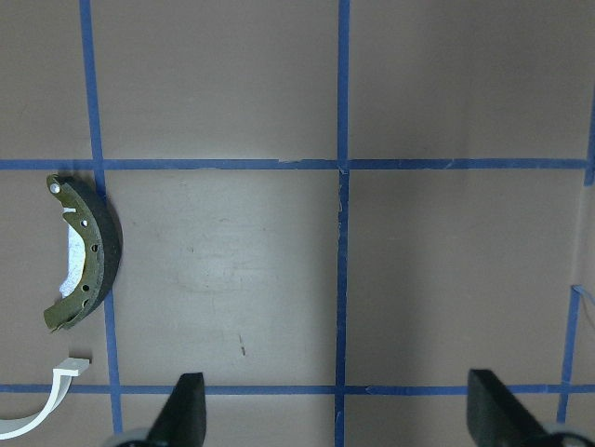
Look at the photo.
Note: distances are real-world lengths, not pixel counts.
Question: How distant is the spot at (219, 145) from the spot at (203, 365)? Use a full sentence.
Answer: The actual distance between the spot at (203, 365) and the spot at (219, 145) is close to 23.1 centimeters.

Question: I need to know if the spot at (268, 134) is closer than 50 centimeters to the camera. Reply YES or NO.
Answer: YES

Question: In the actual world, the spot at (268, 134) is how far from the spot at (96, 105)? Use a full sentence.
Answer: The vector from the spot at (268, 134) to the spot at (96, 105) has a length of 16.7 centimeters.

